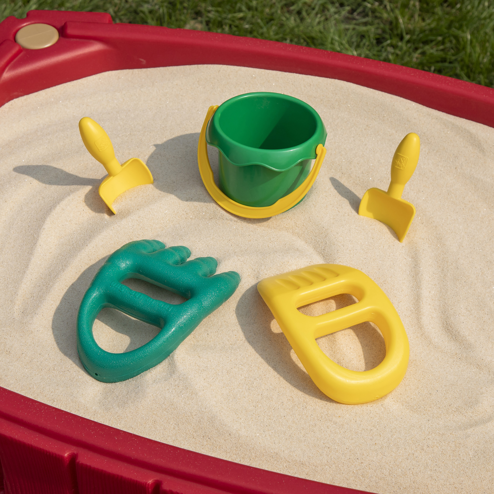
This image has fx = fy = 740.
What's the camera depth reading for the green bucket rim? Tell me briefly.
99.0cm or so.
What's the straight distance from the green bucket rim near 259,154 over to the bucket's yellow handle near 241,207? Tell me briefly.
It's about 11.4cm.
Depth order question: does the yellow plastic sand scoop near 392,197 come after the beige round plug going away from the camera?
no
Distance, the yellow plastic sand scoop near 392,197 to point 474,257? Tell me briefly.
Straight line: 14.6cm.
In the actual world, the beige round plug near 36,36 is how far from point 367,328? Tell me briefly.
My estimate is 73.9cm.
What is the distance between the camera and point 413,294? Tell me briefly.
101.9cm or so.
Along the viewing direction, how far away is the bucket's yellow handle near 241,207? Tell me briefly.
Looks like 108.0cm.
How far back from the lens is point 474,257? Tell me briefly.
It's 106.4cm away.
